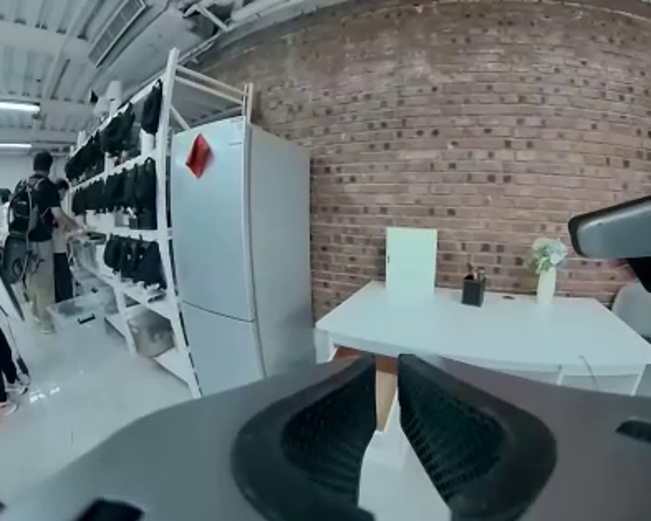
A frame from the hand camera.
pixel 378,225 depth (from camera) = 1.33 m
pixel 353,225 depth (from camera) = 1.40 m
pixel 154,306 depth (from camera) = 1.40 m
